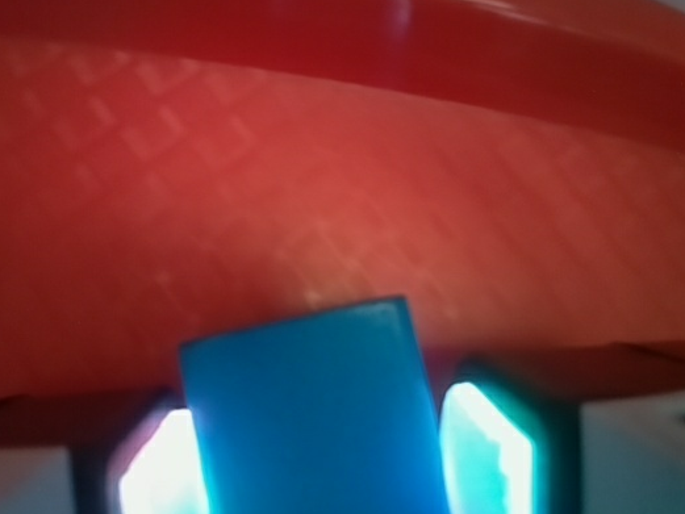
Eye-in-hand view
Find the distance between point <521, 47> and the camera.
7.5 centimeters.
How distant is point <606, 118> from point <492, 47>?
2.8 centimeters.
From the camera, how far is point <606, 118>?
8.3 centimeters.
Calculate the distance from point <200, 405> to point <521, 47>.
7.8 centimeters.
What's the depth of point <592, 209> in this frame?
8.1 centimeters.
